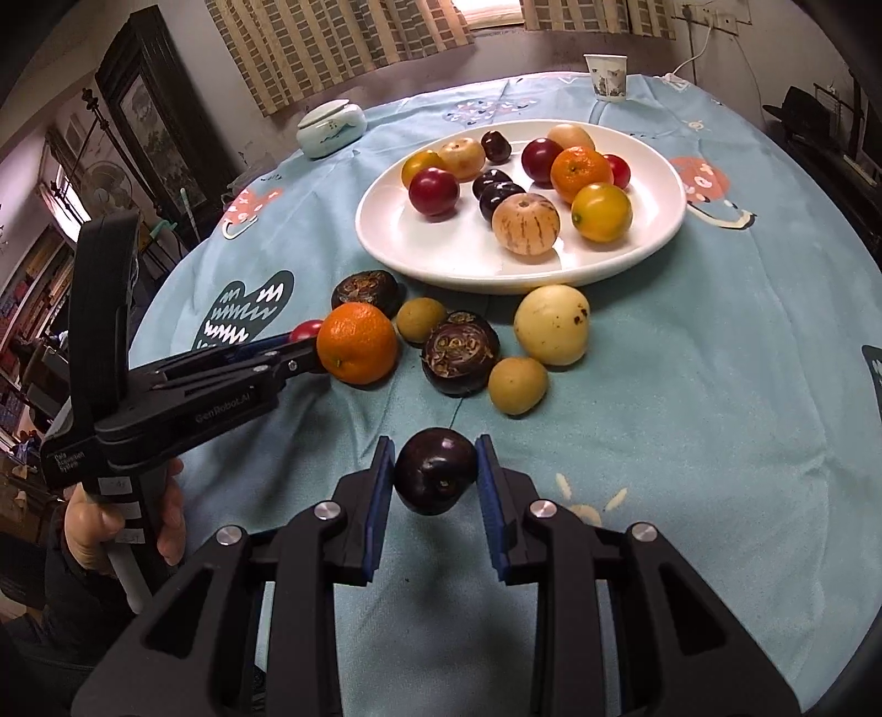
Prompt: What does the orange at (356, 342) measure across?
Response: 4.4 cm

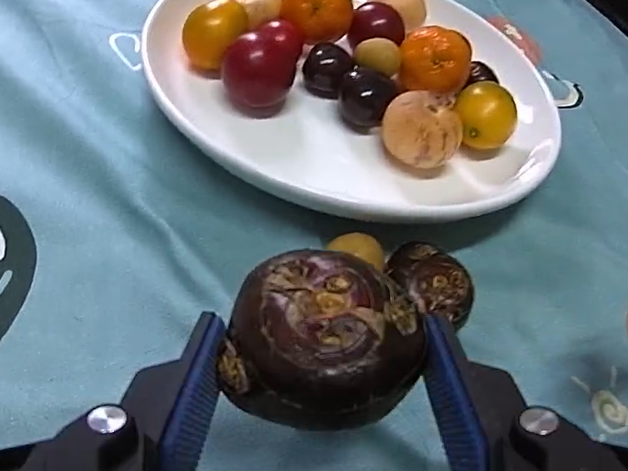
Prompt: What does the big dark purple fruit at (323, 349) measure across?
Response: 4.4 cm

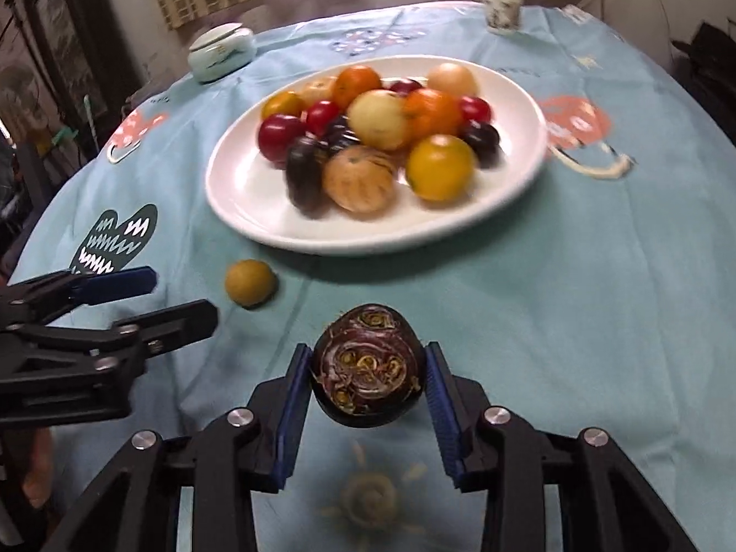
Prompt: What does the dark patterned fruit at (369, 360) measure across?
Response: 4.0 cm

